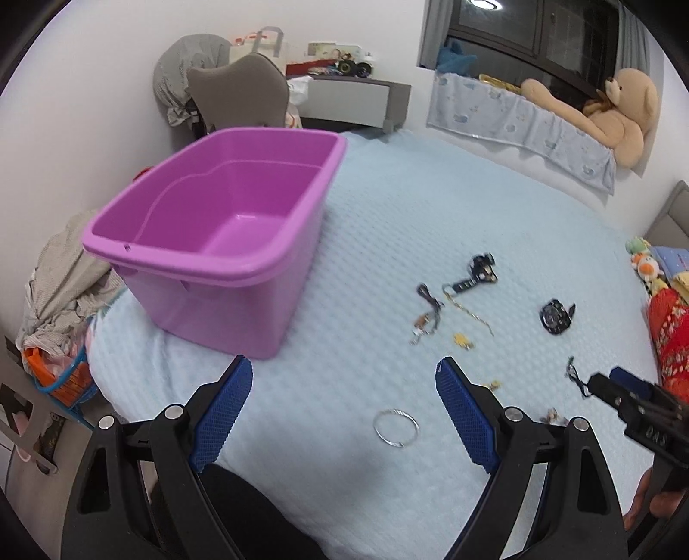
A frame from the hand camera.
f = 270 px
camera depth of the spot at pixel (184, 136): 1028 mm
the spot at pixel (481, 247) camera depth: 522 mm
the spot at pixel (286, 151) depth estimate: 420 mm
